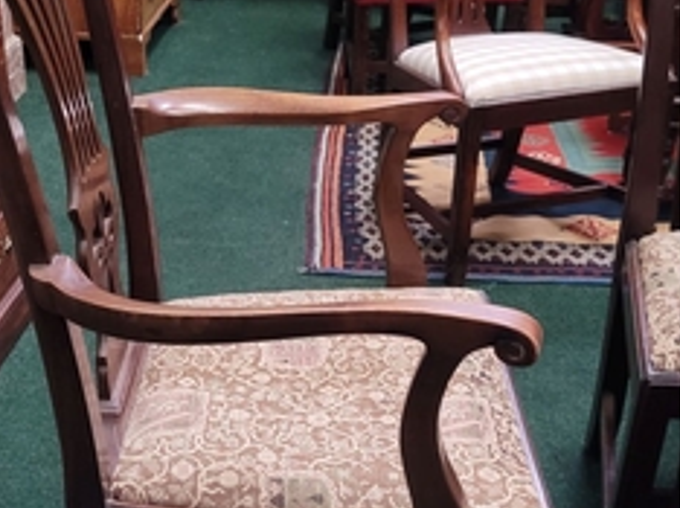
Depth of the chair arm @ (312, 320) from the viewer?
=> Estimated at 4.0 ft.
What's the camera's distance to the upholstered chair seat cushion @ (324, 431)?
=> Its depth is about 4.7 ft.
